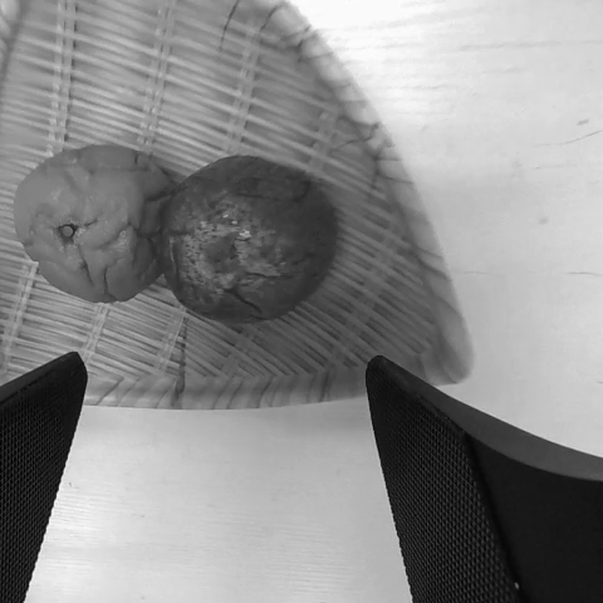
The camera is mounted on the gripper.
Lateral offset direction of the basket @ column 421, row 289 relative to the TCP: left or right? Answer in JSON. {"answer": "right"}
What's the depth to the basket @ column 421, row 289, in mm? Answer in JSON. {"answer_mm": 184}
